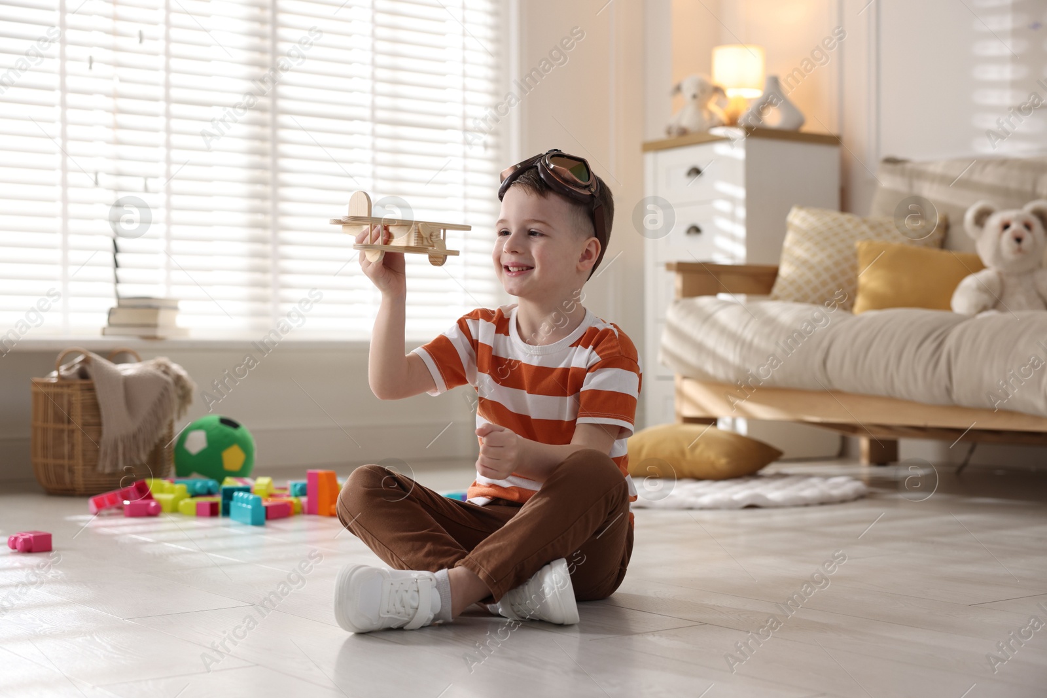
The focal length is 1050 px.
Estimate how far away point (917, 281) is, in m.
2.83
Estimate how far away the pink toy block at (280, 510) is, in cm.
212.7
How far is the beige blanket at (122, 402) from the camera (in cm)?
260.0
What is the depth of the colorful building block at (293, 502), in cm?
221.5
